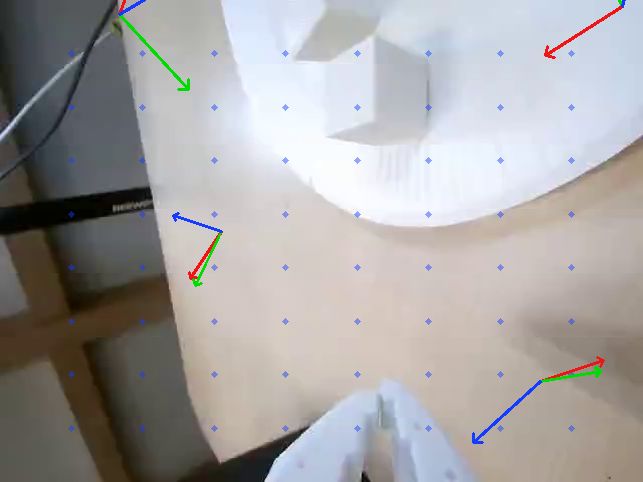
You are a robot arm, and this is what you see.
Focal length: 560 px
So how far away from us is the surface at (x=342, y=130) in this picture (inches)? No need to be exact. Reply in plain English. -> The surface at (x=342, y=130) sits about 6 inches away.
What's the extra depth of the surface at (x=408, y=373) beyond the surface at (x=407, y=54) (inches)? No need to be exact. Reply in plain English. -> 2 inches.
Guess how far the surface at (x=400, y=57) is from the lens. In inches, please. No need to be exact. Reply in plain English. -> 6 inches, roughly.
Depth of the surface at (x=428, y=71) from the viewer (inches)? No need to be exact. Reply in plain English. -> It's about 6 inches away.
